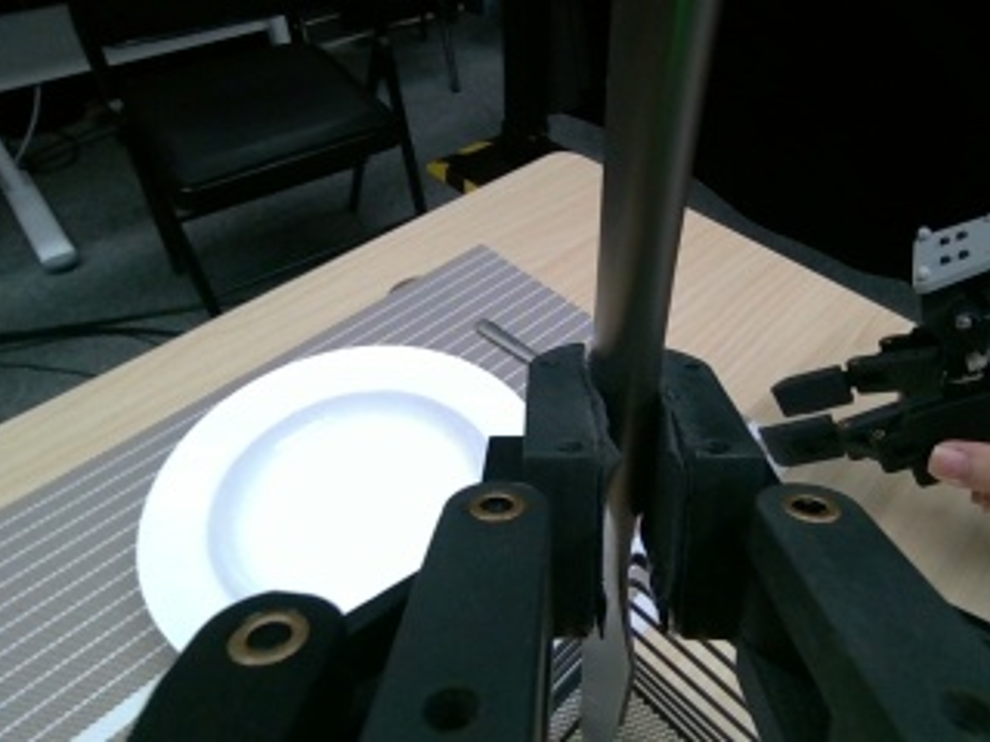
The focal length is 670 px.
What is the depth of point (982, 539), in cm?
38.1
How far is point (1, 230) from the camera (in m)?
1.57
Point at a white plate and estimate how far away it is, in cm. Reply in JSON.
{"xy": [307, 480], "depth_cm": 38.5}
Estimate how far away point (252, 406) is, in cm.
39.0
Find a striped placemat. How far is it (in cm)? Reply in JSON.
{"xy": [38, 656], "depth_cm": 32.1}
